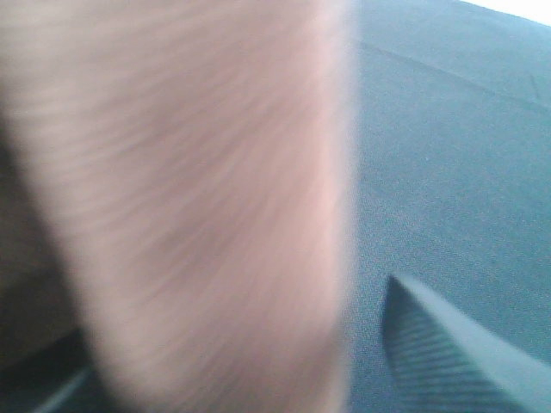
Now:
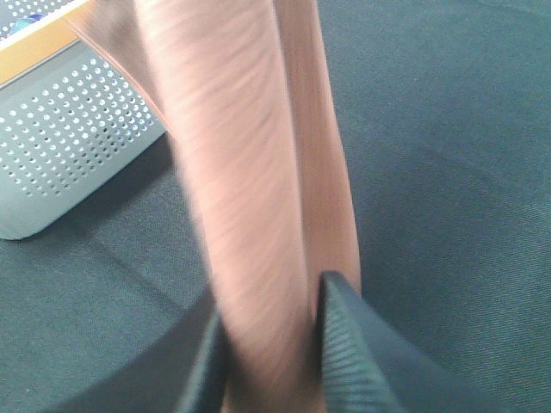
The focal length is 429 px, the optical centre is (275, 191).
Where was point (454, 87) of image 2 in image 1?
[464, 169]
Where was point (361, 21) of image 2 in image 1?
[377, 99]
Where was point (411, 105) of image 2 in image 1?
[422, 183]
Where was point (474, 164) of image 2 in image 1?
[483, 247]
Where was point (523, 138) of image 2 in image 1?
[531, 225]
